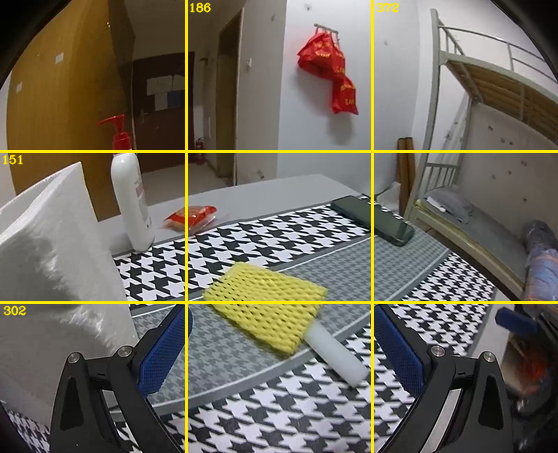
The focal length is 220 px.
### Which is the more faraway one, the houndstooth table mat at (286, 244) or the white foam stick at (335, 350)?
houndstooth table mat

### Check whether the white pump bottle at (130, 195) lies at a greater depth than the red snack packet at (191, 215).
No.

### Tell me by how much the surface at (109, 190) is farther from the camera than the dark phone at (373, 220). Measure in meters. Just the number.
1.028

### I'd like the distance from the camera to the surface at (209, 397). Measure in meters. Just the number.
0.134

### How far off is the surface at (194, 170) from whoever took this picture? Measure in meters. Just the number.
3.006

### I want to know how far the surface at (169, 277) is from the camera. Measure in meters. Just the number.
0.239

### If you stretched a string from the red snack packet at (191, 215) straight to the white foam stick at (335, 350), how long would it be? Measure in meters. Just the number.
0.279

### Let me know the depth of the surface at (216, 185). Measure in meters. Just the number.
2.517

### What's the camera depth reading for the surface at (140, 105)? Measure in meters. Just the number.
2.352

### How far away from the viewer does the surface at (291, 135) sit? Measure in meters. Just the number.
1.242

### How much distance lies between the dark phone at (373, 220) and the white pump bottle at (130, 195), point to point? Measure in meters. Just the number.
0.389

